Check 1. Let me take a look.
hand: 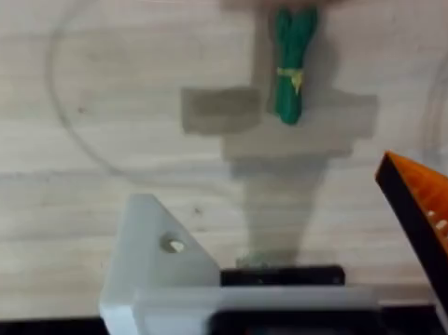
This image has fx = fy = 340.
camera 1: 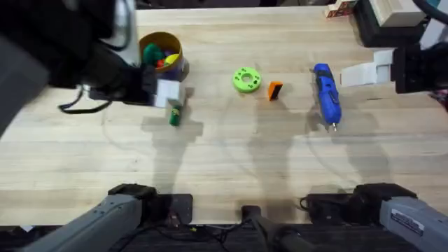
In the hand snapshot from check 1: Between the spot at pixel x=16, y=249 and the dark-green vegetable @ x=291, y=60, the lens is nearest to the dark-green vegetable @ x=291, y=60.
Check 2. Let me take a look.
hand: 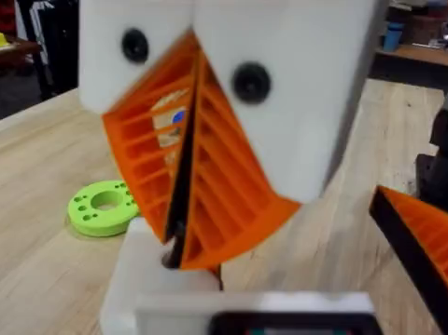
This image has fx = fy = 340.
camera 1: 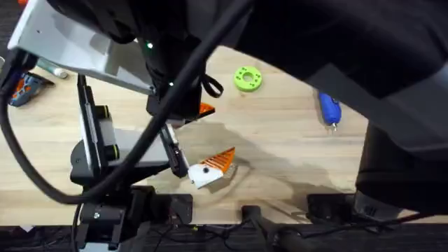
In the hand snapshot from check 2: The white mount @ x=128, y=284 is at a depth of 0.11 metres.
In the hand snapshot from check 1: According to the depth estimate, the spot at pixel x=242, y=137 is 0.34 metres from the camera.
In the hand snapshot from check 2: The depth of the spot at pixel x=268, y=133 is 0.10 metres.
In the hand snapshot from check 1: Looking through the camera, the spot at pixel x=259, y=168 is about 0.34 metres away.
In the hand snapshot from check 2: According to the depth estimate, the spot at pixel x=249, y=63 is 0.10 metres from the camera.
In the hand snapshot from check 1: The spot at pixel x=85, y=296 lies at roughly 0.39 metres from the camera.
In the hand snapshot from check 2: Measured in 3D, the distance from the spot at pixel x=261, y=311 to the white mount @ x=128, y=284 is 0.04 metres.
